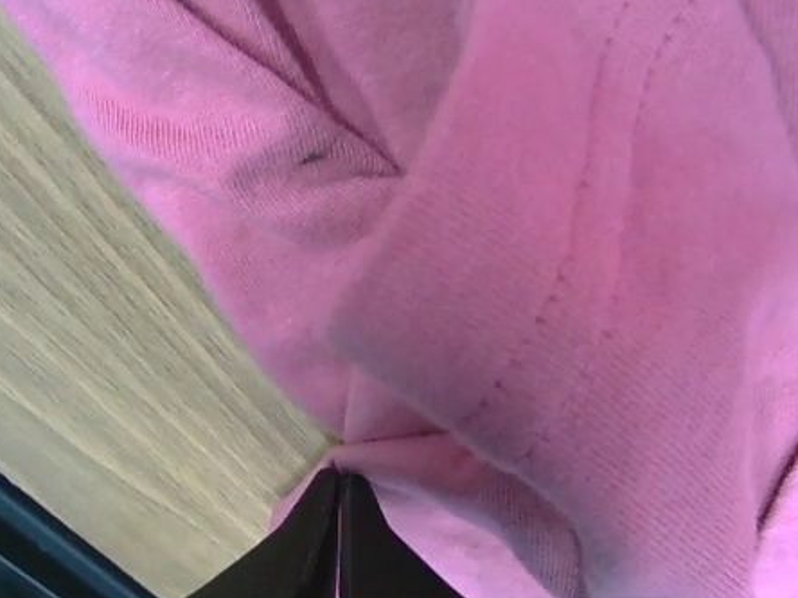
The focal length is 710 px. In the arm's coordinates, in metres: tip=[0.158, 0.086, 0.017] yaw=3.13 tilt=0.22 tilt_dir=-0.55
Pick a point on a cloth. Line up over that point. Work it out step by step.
Cloth: at (568, 230)
Spot straight below the gripper: (347, 452)
Error right in the picture: about 0.034 m
Error up in the picture: about 0.070 m
Picture right, in the arm's axes = (cos(yaw), sin(yaw)) = (cos(3.13), sin(3.13)) = (-1.000, 0.012)
Picture up, in the arm's axes = (-sin(yaw), cos(yaw)) = (-0.012, -1.000)
Move = error right * picture right + error up * picture up = 0.034 * (-1.000, 0.012) + 0.070 * (-0.012, -1.000) = (-0.035, -0.070) m
Target = tip + move = (0.158, 0.086) + (-0.035, -0.070) = (0.123, 0.016) m
Length of the move = sqrt((-0.035)^2 + (-0.070)^2) = 0.078 m
Already lined up (within 0.02 m)? 0.078 >= 0.02, so no
